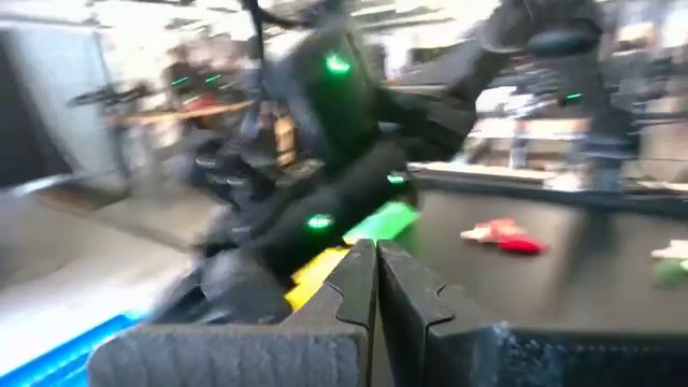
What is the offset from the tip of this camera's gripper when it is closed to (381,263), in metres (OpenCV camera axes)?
(-0.001, -0.002, -0.021)

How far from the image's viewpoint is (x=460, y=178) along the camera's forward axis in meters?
0.706

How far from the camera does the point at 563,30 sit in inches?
14.23

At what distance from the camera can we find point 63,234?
8.921ft

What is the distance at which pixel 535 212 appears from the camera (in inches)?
22.06

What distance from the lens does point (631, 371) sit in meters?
0.036

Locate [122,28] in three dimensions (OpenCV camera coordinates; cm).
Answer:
(-217.5, -162.8, 333.9)

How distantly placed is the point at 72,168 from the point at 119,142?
0.566 m

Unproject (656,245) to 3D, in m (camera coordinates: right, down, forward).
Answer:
(0.396, 0.063, 0.440)

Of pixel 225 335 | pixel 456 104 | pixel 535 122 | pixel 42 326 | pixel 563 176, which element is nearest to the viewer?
pixel 225 335

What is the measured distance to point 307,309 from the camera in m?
0.063

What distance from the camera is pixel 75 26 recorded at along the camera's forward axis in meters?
3.192

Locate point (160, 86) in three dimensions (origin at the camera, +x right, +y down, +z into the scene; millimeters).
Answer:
(-1938, -1147, 3610)

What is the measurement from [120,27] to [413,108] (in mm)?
4116

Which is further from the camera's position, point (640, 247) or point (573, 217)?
point (573, 217)

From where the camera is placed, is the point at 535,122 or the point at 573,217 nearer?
the point at 573,217

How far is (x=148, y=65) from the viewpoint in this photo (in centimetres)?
354.6

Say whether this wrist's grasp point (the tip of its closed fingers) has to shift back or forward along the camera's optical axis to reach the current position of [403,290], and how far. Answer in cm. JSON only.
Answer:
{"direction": "back", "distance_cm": 3.6}

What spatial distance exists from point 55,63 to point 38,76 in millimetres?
194

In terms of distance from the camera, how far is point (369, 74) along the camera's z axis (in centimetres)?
20.2

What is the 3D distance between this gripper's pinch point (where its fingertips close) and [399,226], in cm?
40.2

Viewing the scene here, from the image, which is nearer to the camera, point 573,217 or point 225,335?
point 225,335

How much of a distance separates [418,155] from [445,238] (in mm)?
281

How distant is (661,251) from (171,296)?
1.768 ft

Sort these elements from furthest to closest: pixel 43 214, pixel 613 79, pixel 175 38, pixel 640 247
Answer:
pixel 175 38, pixel 43 214, pixel 613 79, pixel 640 247

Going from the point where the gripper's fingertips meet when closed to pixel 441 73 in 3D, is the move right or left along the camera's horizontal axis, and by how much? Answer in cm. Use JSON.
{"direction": "right", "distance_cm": 5.8}

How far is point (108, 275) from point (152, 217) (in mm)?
951
